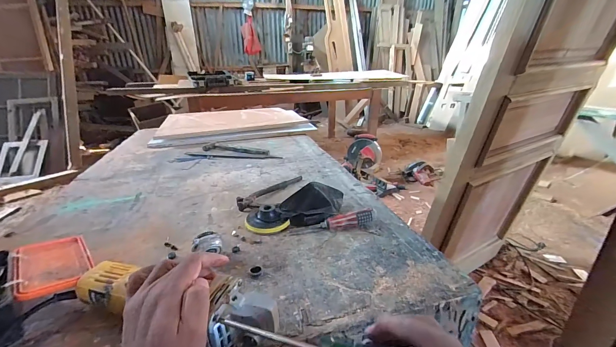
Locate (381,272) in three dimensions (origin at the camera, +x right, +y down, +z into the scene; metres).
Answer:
(0.115, 0.153, 0.437)

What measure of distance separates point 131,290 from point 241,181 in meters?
0.493

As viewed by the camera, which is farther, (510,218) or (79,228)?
(510,218)

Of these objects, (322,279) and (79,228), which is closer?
(322,279)

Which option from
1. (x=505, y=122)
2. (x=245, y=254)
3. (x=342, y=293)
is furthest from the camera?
(x=505, y=122)

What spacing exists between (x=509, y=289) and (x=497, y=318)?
0.791 feet

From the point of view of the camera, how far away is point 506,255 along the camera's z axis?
5.312 feet

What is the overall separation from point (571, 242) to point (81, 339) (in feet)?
7.753

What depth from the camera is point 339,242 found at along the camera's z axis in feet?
1.686

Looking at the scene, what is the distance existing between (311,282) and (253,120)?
1.298m

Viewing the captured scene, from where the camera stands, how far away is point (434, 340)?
0.195 m

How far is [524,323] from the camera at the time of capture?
1.158 meters

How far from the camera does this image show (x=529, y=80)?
817mm

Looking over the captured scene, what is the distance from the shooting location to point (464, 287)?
0.402 m

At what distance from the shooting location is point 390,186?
98.84 inches

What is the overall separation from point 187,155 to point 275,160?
1.107 ft

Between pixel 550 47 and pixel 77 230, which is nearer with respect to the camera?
pixel 77 230

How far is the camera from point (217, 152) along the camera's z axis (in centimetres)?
103.7

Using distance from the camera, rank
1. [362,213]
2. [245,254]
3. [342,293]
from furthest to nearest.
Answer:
[362,213]
[245,254]
[342,293]

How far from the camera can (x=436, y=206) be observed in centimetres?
95.6

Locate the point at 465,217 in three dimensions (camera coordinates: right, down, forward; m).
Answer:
(0.645, 0.182, 1.155)

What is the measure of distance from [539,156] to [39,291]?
1.596m

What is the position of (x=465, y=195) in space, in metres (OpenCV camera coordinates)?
(0.534, 0.074, 0.954)
